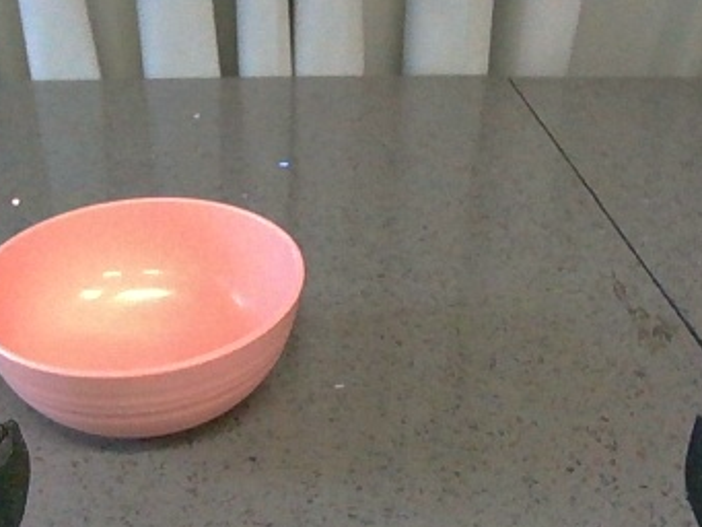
Input: is the bowl near (136,309) closer than 60 cm to the camera
Output: yep
Input: Camera-to-point (542,519) range?
Output: 29.8 cm
Input: Judging from the image, how far is point (542,519) from the bowl near (136,309)?
Output: 20.1 cm
Input: How far is point (513,42) from where the picture was taken?
Output: 74.5 cm
Input: Compare point (355,369) with point (54,66): which one is closer to the camera?
Output: point (355,369)
